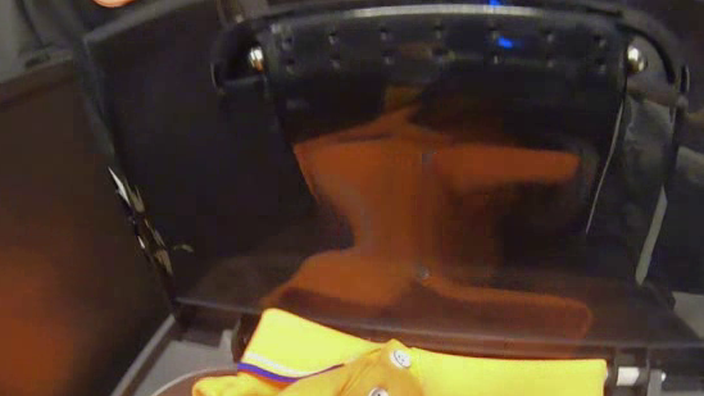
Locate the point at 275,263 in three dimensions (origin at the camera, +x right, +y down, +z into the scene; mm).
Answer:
(-51, 49, 269)

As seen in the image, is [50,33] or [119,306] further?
[50,33]

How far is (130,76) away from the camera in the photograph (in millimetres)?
225

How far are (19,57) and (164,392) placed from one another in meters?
1.09

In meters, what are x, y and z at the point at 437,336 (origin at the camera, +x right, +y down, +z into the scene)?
(0.059, 0.104, 0.257)

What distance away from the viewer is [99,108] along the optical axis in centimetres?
24.2

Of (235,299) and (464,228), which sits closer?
(464,228)

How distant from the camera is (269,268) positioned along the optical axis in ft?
0.89

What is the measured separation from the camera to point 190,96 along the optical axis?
22.4cm

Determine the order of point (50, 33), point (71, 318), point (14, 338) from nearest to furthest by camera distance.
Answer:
point (14, 338), point (71, 318), point (50, 33)

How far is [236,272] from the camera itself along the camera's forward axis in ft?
0.93

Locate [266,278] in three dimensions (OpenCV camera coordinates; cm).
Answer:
(-6.0, 6.4, 27.8)

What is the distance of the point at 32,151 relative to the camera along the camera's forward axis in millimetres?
204

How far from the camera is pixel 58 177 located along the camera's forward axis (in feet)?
0.74

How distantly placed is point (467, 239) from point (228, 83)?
16.5cm

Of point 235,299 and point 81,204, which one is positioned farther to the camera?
point 235,299

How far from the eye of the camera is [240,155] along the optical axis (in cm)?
23.6

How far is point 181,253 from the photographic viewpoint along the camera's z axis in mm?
287

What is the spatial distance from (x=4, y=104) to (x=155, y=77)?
10.1cm

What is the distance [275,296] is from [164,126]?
0.15 meters

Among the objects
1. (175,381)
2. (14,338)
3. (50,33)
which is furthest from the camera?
(50,33)

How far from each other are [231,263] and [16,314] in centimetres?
15.9

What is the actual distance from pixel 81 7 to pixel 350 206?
3.327ft
